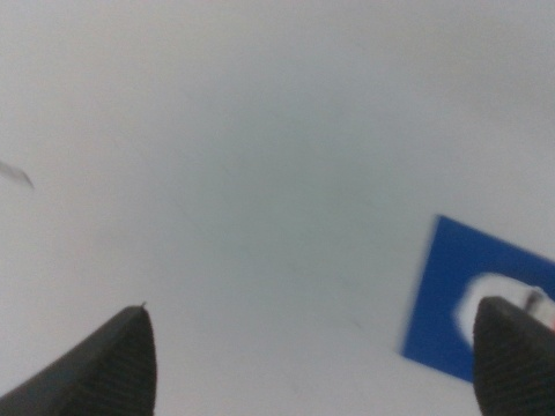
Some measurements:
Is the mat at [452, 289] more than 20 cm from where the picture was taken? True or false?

True.

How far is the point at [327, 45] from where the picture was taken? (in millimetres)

383 mm.

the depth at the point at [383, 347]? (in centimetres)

34.0 cm.

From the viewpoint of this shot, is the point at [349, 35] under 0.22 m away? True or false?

False.

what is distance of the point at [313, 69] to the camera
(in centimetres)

37.8 cm.

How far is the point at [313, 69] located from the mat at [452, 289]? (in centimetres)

18.3 cm.

